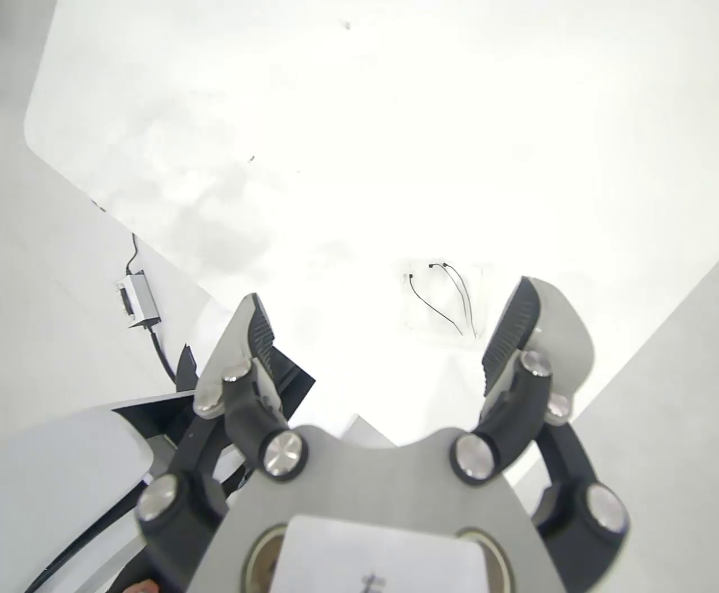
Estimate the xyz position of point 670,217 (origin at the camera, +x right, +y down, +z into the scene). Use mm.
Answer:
(288, -59, 249)

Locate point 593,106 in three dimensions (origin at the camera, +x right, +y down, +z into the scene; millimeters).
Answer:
(219, -176, 258)

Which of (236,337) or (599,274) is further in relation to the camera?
(599,274)

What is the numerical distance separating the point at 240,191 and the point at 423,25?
1.035 ft

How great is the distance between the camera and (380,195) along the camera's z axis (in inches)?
12.53

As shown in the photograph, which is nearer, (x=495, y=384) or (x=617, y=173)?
(x=495, y=384)

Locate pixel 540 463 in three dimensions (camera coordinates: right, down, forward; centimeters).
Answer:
(18.6, 21.7, 29.3)

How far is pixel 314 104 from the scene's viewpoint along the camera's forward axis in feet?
1.09

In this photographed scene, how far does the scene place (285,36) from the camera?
1.105 feet

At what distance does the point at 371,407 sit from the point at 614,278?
318 mm

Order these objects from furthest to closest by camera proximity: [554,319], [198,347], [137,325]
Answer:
[137,325] → [198,347] → [554,319]

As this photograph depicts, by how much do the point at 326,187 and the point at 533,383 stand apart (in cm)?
32.8

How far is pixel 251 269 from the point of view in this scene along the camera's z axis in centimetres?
37.1

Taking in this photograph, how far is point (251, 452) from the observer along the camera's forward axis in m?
0.06

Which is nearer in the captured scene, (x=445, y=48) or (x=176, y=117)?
(x=445, y=48)

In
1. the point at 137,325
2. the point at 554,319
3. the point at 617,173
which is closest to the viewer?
the point at 554,319

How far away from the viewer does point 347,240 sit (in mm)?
332

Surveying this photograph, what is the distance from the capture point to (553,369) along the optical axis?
0.07 m

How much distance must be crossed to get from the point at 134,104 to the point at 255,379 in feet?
1.88

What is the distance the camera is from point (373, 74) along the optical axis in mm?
311

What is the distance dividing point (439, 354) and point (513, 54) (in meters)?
0.35

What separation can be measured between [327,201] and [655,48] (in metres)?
0.38

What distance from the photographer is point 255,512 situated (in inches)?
1.99
